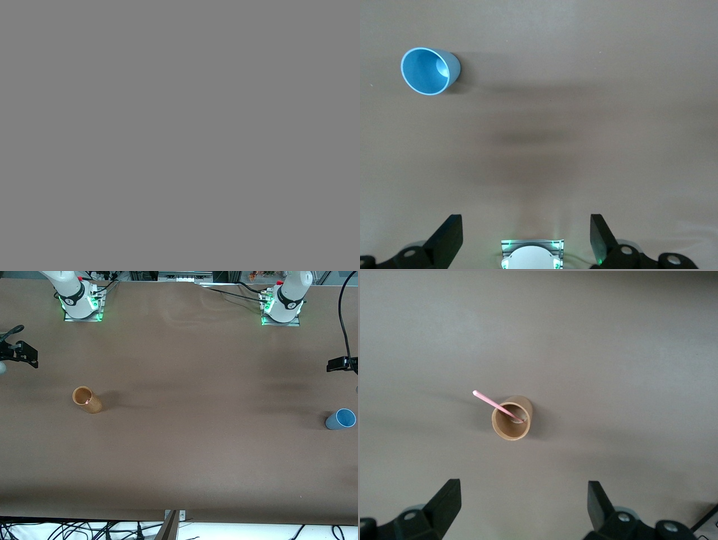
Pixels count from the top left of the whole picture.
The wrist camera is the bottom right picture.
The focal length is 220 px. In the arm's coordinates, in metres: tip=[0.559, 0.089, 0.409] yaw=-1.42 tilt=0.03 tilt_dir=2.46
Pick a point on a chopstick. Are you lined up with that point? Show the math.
Chopstick: pixel (494, 403)
Where the gripper would land: (537, 407)
Offset right in the picture ≈ -0.079 m
Offset up in the picture ≈ 0.032 m
Picture right, in the arm's axes = (cos(yaw), sin(yaw)) = (cos(-1.42), sin(-1.42)) = (0.150, -0.989)
Picture up, in the arm's axes = (-sin(yaw), cos(yaw)) = (0.989, 0.150)
Move = offset right × picture right + offset up × picture up = -0.079 × (0.150, -0.989) + 0.032 × (0.989, 0.150) = (0.020, 0.083) m
New position = tip + move = (0.559, 0.089) + (0.020, 0.083) = (0.579, 0.172) m
Length of the move = √(0.020² + 0.083²) = 0.085 m
Lined up (within 0.02 m)? 0.085 ≥ 0.02, so no
